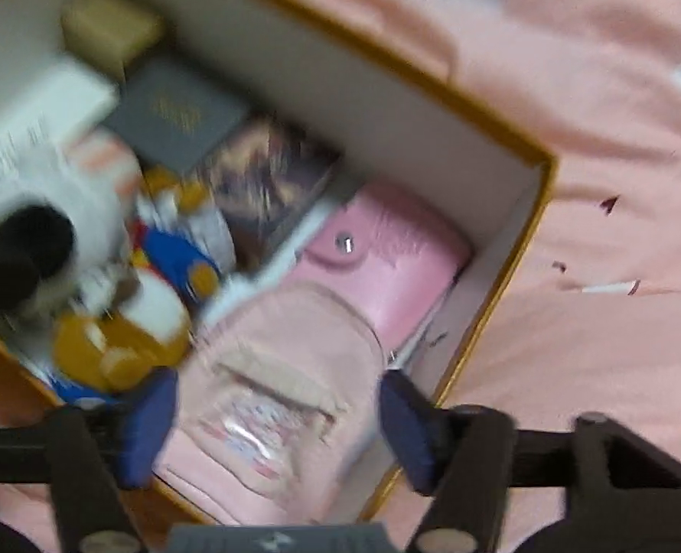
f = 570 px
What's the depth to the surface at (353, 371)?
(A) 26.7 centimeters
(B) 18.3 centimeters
A
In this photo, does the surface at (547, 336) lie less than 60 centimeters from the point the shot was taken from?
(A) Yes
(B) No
A
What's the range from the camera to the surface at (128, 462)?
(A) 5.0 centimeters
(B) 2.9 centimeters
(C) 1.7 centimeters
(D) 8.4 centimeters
D
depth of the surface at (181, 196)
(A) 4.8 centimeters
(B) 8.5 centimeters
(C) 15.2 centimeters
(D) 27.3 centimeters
D
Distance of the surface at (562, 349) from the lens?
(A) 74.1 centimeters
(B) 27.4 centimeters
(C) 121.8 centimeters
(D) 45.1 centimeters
B
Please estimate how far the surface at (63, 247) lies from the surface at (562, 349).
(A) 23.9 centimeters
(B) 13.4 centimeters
A
